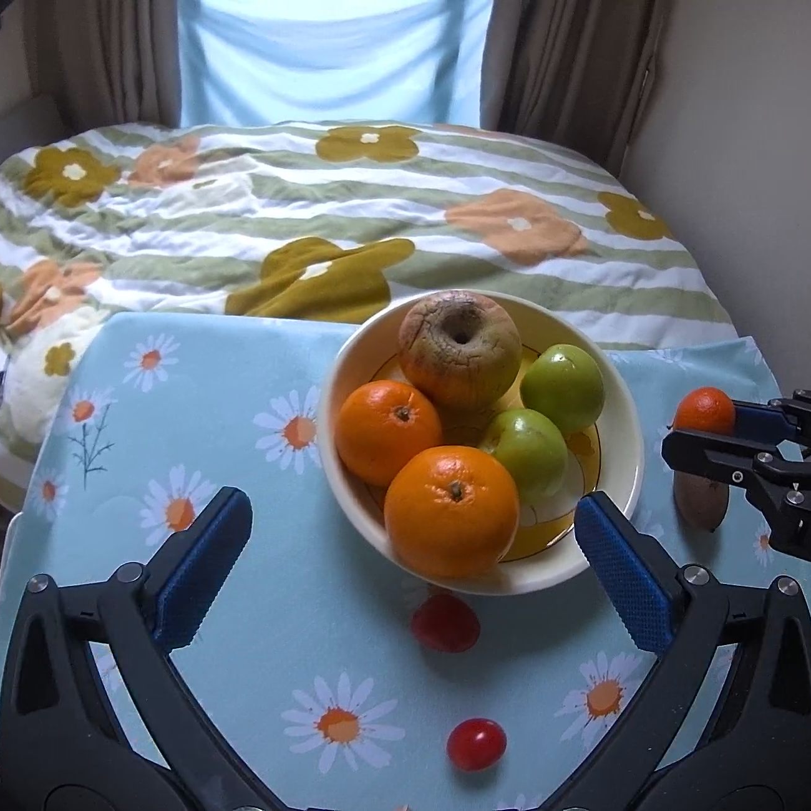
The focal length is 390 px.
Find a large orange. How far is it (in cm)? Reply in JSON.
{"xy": [450, 511], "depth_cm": 14.4}
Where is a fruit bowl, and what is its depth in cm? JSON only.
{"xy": [543, 556], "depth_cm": 19.0}
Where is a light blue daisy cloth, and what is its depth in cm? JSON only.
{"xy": [308, 665], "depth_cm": 15.7}
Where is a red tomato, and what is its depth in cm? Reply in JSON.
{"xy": [446, 626], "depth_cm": 15.9}
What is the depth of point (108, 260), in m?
0.592
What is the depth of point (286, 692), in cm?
14.6
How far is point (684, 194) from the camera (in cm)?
84.1
